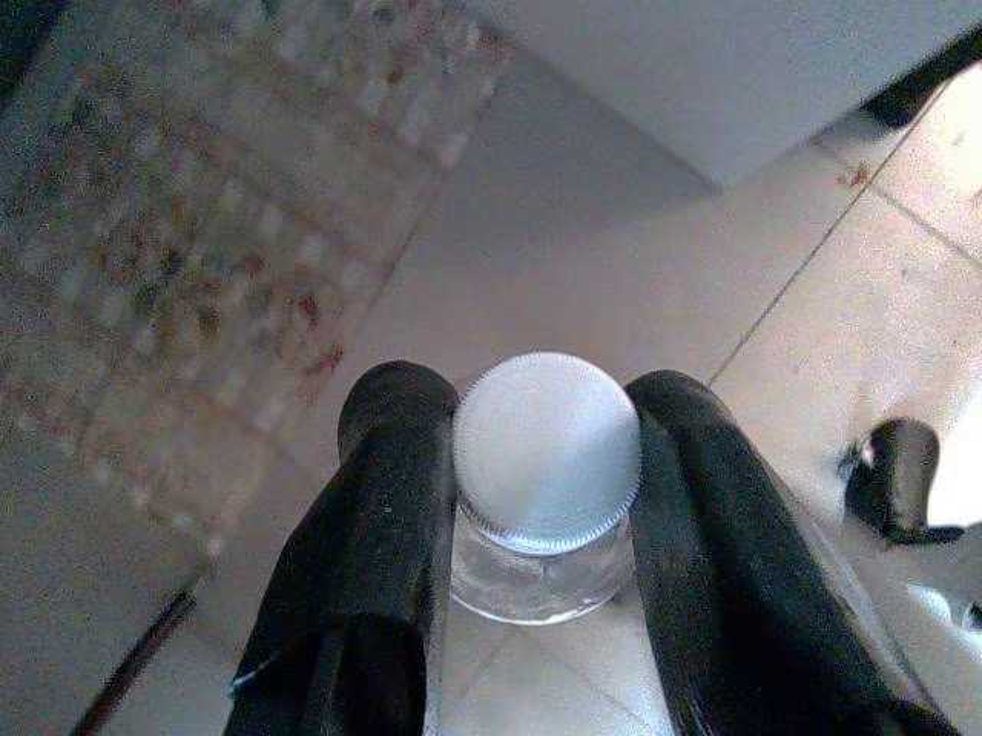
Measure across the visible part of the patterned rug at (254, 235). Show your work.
True span: about 42.0 cm
Endpoints: (53, 120), (371, 303)
Span in the image = sqrt((371 - 53)^2 + (303 - 120)^2) = 367 px
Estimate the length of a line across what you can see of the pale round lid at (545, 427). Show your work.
True span: about 2.8 cm
Endpoints: (542, 353), (552, 552)
Span in the image = sqrt((552 - 542)^2 + (552 - 353)^2) = 199 px
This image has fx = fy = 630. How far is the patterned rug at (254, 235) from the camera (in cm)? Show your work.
Depth = focal length * true span / span in the image = 630 * 42.0 / 367 = 72.1 cm
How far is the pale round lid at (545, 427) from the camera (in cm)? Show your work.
Depth = focal length * true span / span in the image = 630 * 2.8 / 199 = 8.9 cm
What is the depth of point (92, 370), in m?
0.724
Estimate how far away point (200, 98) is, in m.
0.690
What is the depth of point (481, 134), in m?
0.667
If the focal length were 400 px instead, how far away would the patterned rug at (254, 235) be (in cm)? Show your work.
Depth = focal length * true span / span in the image = 400 * 42.0 / 367 = 45.8 cm
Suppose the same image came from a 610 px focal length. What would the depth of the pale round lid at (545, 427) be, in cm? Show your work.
Depth = focal length * true span / span in the image = 610 * 2.8 / 199 = 8.6 cm
